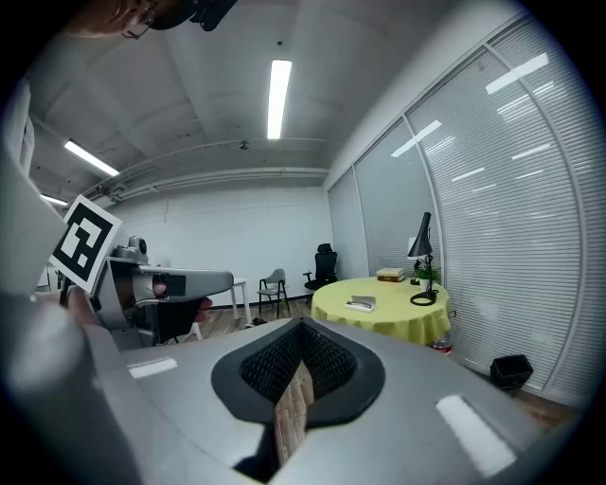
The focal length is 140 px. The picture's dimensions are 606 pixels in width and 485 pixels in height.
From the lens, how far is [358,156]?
191.2cm

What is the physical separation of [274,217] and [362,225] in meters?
1.894

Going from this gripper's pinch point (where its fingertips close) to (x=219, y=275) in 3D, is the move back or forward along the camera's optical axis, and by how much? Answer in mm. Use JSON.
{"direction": "forward", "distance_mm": 48}

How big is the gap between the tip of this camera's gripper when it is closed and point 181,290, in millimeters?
120

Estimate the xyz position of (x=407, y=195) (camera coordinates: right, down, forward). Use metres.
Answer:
(1.084, -0.497, 1.260)

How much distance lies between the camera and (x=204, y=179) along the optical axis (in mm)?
2449

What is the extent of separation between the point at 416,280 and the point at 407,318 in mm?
622

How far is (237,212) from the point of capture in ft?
9.810

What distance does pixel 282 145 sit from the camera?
9.184 feet

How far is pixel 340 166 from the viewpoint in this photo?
2.490m

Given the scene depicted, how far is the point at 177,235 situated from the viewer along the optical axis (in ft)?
8.730

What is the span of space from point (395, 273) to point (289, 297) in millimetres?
2361

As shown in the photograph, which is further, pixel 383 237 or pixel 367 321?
pixel 383 237

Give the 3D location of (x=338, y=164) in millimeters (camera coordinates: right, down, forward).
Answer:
(685, -1549, 2560)

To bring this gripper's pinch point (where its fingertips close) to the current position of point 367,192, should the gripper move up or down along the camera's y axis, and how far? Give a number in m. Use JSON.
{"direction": "up", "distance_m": 0.777}

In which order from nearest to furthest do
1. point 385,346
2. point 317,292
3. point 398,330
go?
point 385,346 → point 398,330 → point 317,292

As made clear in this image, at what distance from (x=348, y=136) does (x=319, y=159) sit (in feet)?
4.171

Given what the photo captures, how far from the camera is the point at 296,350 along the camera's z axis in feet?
0.315

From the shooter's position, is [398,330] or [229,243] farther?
[229,243]

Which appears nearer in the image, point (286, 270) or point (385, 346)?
point (385, 346)

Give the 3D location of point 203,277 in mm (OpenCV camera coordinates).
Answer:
(-111, 37, 137)

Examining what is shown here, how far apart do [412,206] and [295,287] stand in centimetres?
259.9

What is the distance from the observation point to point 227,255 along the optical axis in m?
2.857

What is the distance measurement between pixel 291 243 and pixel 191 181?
2.527m

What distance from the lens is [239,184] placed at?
3.058 metres

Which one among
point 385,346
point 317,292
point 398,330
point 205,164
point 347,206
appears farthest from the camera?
point 205,164

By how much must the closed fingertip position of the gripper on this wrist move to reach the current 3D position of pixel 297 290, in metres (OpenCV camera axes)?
(-0.121, 0.984, 2.947)
